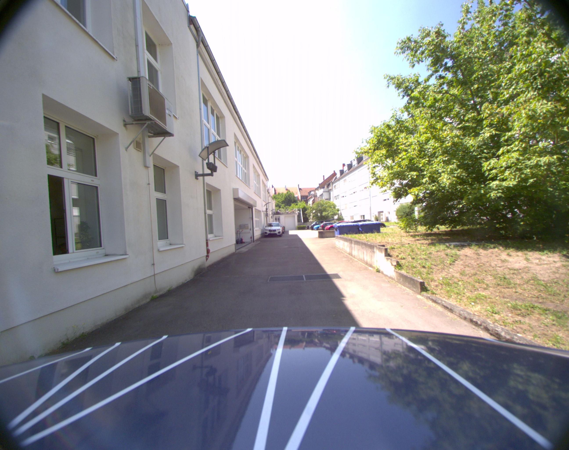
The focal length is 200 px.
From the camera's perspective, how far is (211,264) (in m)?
8.26

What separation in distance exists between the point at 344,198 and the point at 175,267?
49204mm

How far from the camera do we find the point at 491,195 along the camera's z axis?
4.75 meters

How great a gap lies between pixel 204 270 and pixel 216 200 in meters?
3.72

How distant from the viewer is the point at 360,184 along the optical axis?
41627 millimetres

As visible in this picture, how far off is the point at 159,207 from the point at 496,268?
822 centimetres

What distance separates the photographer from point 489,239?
22.0 ft

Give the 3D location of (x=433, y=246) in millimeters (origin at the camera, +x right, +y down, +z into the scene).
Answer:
(4478, 582, 6033)

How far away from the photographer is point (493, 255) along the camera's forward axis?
4646 mm

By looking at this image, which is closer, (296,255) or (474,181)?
(474,181)

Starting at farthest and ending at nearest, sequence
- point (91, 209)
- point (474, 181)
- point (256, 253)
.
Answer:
point (256, 253) > point (474, 181) > point (91, 209)

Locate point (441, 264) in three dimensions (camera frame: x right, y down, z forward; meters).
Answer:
(3.63, 0.87, 4.65)

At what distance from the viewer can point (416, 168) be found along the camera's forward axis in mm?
6934

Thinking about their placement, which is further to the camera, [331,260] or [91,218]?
[331,260]

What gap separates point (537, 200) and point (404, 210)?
61.2 ft

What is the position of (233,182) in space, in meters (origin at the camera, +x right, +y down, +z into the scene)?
(-3.13, -2.72, 12.11)

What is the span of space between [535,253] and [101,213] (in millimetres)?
8956

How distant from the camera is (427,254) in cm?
530

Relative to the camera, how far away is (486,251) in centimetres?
492

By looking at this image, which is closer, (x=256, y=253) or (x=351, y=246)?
(x=351, y=246)

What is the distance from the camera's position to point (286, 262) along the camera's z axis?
28.1 feet

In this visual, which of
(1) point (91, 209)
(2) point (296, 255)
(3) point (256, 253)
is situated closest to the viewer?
(1) point (91, 209)

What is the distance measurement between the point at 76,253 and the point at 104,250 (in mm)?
419
